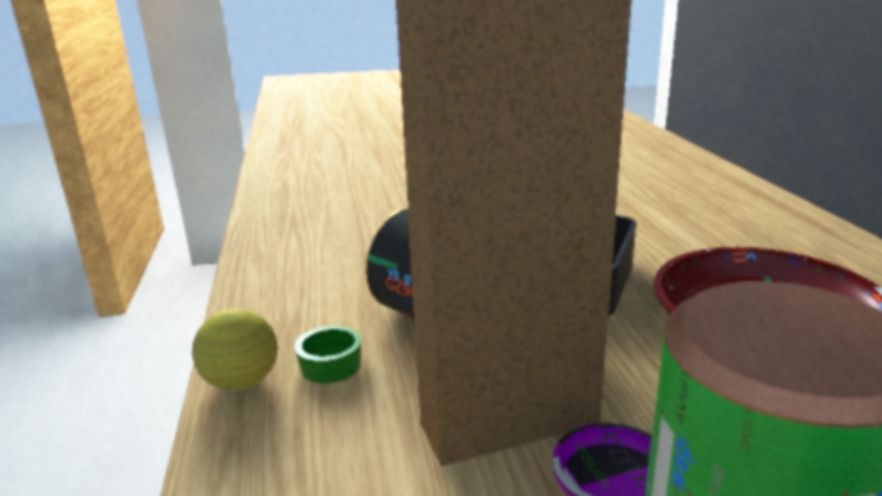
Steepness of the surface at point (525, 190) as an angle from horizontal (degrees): 90°
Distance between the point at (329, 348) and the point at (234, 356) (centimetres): 6.4 centimeters
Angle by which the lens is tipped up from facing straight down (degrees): 66°
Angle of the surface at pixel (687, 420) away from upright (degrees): 0°
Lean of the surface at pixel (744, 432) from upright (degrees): 0°
